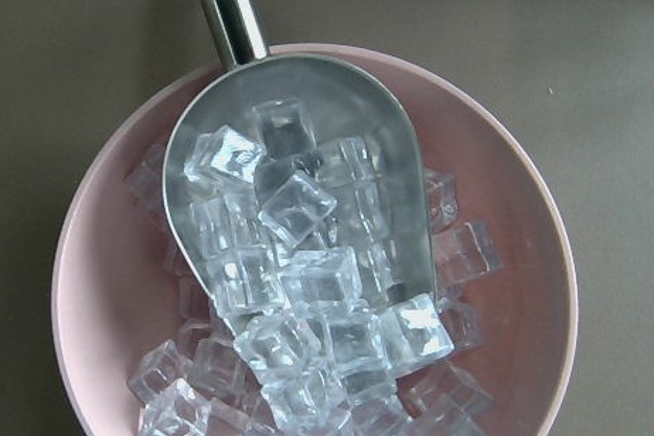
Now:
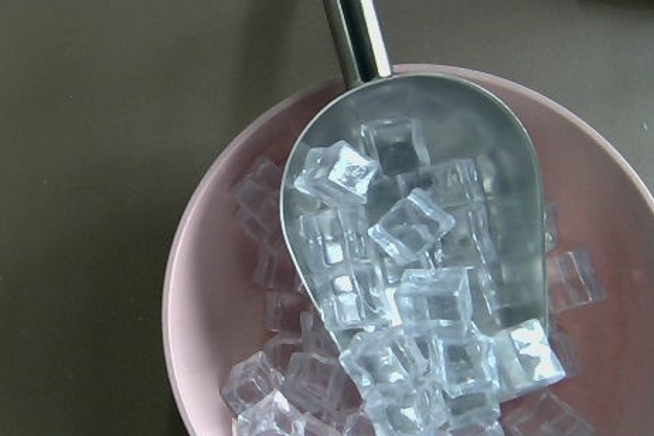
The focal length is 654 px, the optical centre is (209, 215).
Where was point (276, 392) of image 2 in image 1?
[180, 380]
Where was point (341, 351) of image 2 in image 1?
[236, 337]
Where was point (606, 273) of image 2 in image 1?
[502, 243]
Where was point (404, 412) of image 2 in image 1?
[299, 394]
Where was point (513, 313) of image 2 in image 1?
[405, 289]
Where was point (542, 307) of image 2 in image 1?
[432, 282]
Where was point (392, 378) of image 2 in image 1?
[286, 361]
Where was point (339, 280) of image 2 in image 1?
[227, 267]
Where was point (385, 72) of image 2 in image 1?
[261, 54]
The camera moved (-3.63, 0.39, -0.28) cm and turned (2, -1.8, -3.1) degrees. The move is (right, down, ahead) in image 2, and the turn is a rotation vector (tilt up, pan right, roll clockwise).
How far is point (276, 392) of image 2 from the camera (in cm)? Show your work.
Same point in image 1: (180, 380)
Lens distortion: small
Corrected for the turn = (180, 380) rotated by (-2, 1.8, 3.1) degrees = (191, 403)
Disparity in x = 191 − 276 = -85 px
Pixels from centre = 191 − 209 = -18 px
Depth = (focal length × move right − pixels from centre × move ahead) ÷ disparity = (654 × (-3.63) − (-18) × (-0.28)) ÷ (-85) = (-2374.02 − 5.04) ÷ (-85) = -2379.06 ÷ (-85) = 28.0 cm
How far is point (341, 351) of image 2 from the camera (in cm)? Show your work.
Same point in image 1: (236, 337)
Lens distortion: small
Corrected for the turn = (236, 337) rotated by (-2, 1.8, 3.1) degrees = (250, 363)
Disparity in x = 250 − 341 = -91 px
Pixels from centre = 250 − 209 = 41 px
Depth = (focal length × move right − pixels from centre × move ahead) ÷ disparity = (654 × (-3.63) − 41 × (-0.28)) ÷ (-91) = (-2374.02 − (-11.48)) ÷ (-91) = -2362.54 ÷ (-91) = 26.0 cm
